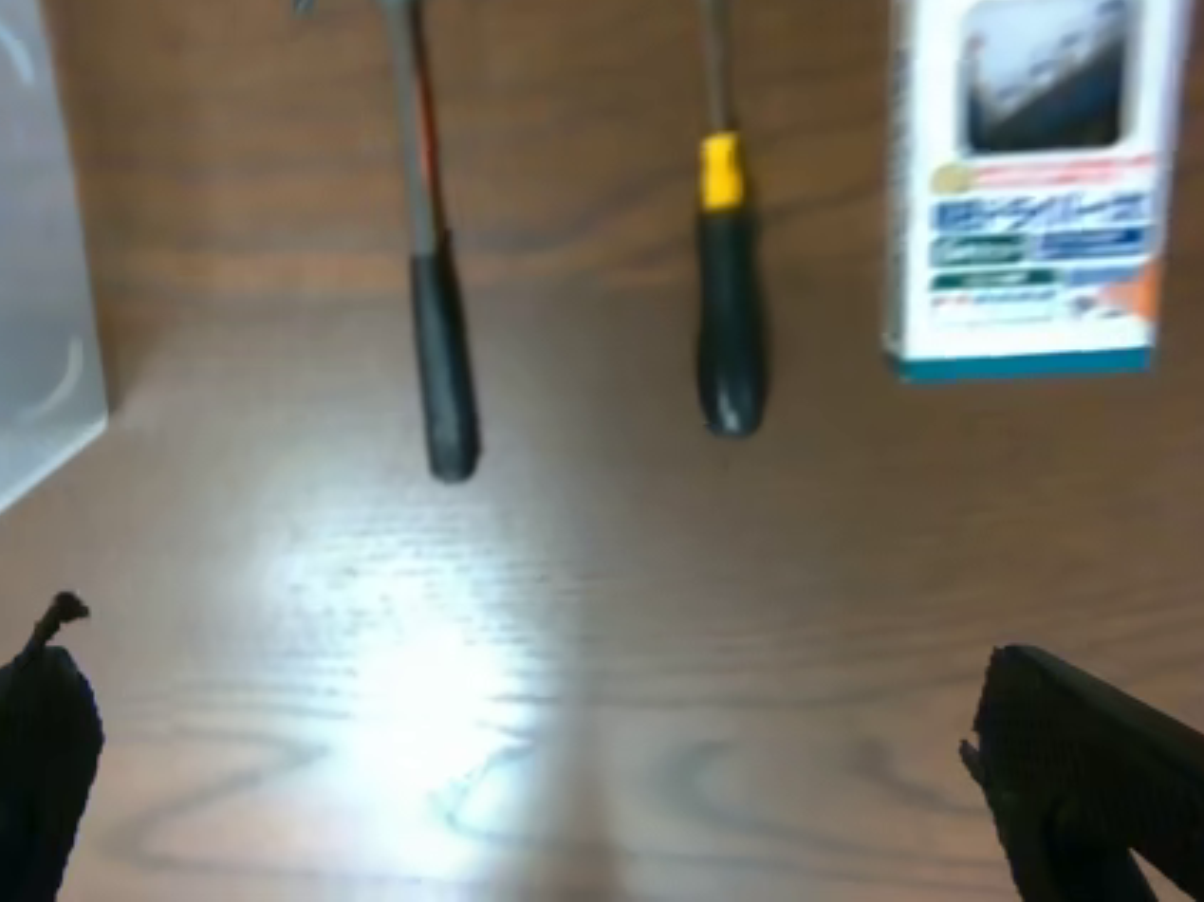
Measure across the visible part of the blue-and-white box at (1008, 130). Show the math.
Actual span ≈ 8.0 cm
Opposite edges: (892, 128), (1174, 133)
Span in pixels = sqrt((1174 - 892)^2 + (133 - 128)^2) = 282 px
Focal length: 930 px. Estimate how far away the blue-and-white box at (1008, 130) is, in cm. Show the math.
Depth = focal length * actual span / span in pixels = 930 * 8.0 / 282 = 26.4 cm
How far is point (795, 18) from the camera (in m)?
0.292
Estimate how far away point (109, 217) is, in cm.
32.3
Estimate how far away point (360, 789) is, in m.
0.373
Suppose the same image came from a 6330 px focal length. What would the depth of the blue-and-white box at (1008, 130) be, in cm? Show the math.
Depth = focal length * actual span / span in pixels = 6330 * 8.0 / 282 = 179.6 cm
